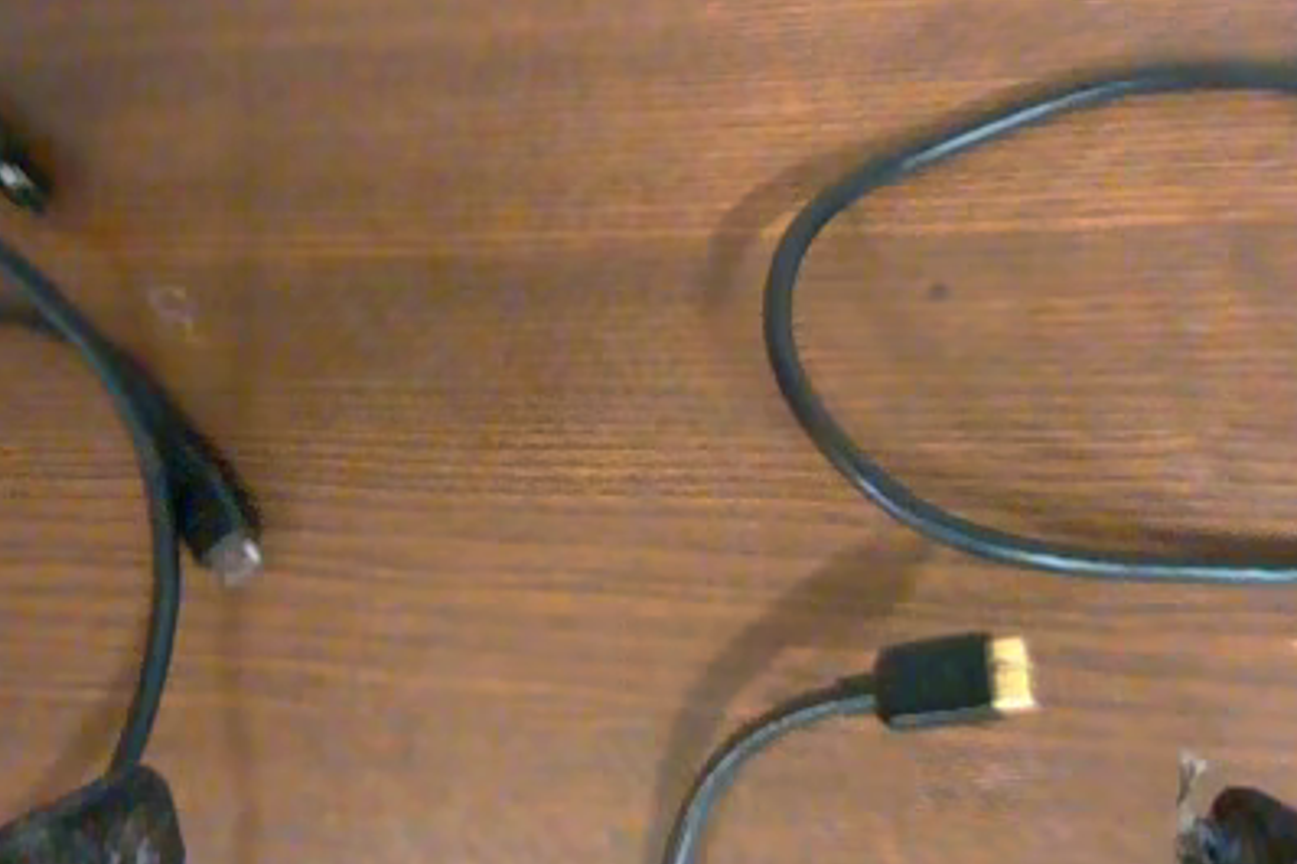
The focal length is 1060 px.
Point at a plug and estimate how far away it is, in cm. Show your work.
Position in the image: (956, 676)
Edge pixels: (873, 690), (1032, 670)
Size in pixels = sqrt((1032 - 873)**2 + (690 - 670)**2) = 160 px
Actual size ~ 3.0 cm
Depth = focal length * actual size / size in pixels = 1060 * 3.0 / 160 = 19.9 cm
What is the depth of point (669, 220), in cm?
23.6
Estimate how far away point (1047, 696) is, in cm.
20.3
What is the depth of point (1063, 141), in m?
0.217
